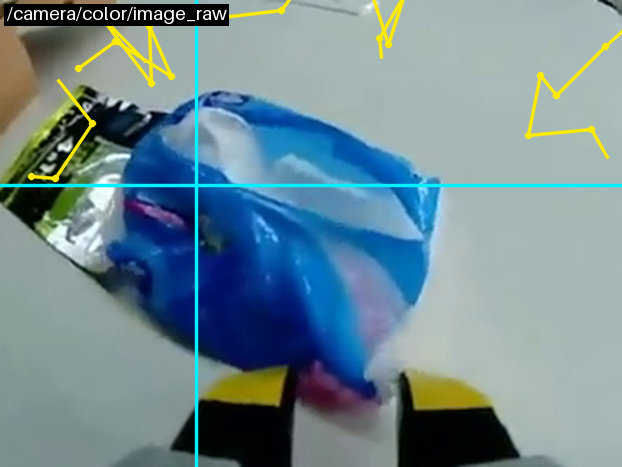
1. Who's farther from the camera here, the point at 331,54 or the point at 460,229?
the point at 331,54
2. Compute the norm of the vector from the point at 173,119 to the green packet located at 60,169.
13.2 centimeters
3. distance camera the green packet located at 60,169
20.5 centimeters
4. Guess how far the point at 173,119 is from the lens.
14.0 centimeters
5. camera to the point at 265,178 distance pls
12.3 centimeters
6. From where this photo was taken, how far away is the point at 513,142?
22.5 centimeters
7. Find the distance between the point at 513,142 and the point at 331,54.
16.4 centimeters
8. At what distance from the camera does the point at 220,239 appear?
12.5 centimeters
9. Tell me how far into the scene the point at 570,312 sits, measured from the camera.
15.5 centimeters
